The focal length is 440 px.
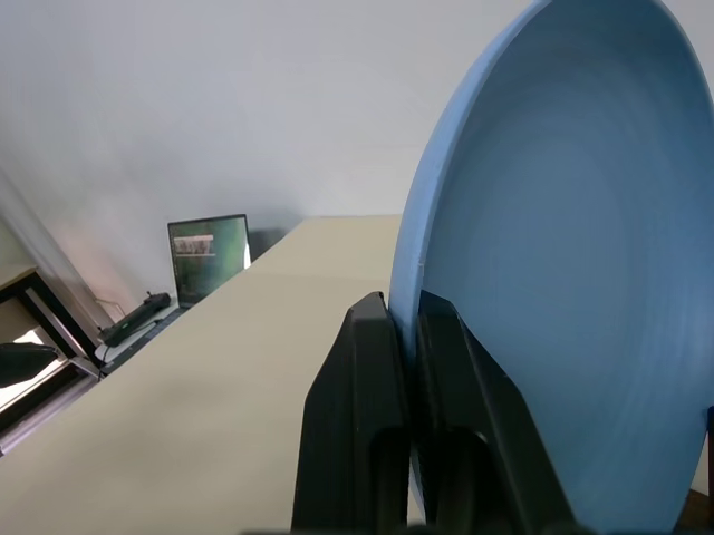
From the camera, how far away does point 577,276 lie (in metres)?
0.16

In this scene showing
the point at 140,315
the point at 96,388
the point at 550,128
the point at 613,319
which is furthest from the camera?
the point at 140,315

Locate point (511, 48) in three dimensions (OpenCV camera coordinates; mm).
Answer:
(40, -54, 108)

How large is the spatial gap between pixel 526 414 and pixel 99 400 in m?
0.63

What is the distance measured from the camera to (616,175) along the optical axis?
160mm

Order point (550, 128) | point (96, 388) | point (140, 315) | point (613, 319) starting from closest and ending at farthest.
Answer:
point (550, 128), point (613, 319), point (96, 388), point (140, 315)

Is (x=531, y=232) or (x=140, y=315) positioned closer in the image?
(x=531, y=232)

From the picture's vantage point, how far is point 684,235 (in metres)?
0.18

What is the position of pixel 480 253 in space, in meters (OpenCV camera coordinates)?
(0.037, -0.004, 0.125)

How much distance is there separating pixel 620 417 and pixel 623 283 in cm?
5.3

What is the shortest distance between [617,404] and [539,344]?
0.182ft

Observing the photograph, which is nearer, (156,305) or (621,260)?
(621,260)

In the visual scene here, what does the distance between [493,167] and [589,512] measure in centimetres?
12.4

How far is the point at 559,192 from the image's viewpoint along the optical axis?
0.477ft

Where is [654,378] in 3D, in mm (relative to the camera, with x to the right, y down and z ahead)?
(125, 45, 180)

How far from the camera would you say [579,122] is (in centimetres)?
14.3

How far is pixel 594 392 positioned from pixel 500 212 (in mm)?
92

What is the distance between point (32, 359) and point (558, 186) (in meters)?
0.31

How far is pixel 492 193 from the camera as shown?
12.7 cm

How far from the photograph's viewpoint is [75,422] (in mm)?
539

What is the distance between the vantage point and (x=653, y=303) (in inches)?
7.21

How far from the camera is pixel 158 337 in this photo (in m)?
0.66
